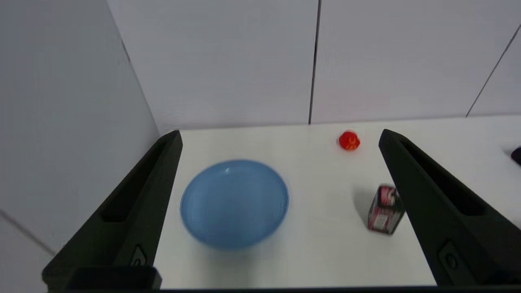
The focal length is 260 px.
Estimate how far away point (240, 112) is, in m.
0.657
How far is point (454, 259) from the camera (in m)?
0.075
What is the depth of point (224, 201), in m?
0.507
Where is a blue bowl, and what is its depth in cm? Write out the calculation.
Pixel: (236, 198)
Edges: (188, 230), (280, 177)
Apparent size = sqrt((280 - 188)**2 + (230 - 177)**2) = 106 px
Physical size ~ 19.5 cm
Distance = focal length * physical size / apparent size = 260 * 19.5 / 106 = 47.8 cm
